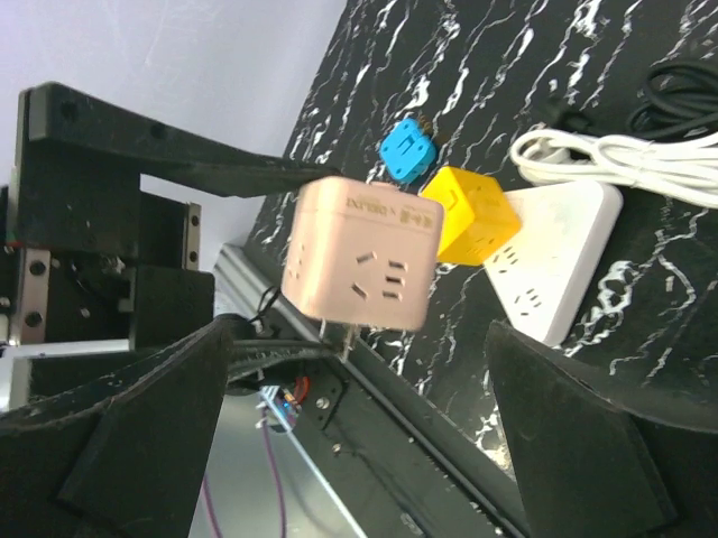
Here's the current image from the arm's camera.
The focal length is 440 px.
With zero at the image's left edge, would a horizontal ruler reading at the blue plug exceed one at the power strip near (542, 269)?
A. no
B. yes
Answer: A
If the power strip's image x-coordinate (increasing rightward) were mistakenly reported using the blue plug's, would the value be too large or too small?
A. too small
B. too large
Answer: A
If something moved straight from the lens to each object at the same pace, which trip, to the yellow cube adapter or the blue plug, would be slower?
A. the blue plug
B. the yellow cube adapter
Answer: A
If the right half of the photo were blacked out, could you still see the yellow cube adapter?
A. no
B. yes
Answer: A
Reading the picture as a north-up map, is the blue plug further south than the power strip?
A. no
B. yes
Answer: A
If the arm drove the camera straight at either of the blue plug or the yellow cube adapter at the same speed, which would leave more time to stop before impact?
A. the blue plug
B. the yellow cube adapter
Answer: A
